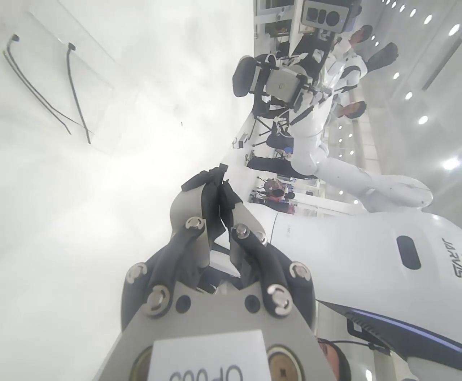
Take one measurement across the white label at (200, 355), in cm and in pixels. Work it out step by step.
Real span ≈ 3.3 cm
Edge pixels: (152, 355), (266, 355)
Span in pixels = 266 - 152 = 114 px
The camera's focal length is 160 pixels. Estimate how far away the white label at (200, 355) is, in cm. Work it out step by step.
Depth = focal length * real span / span in pixels = 160 * 3.3 / 114 = 4.6 cm
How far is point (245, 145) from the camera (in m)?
3.047
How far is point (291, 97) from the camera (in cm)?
28.7
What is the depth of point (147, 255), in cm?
33.5
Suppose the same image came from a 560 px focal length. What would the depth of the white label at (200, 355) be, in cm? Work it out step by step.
Depth = focal length * real span / span in pixels = 560 * 3.3 / 114 = 16.2 cm
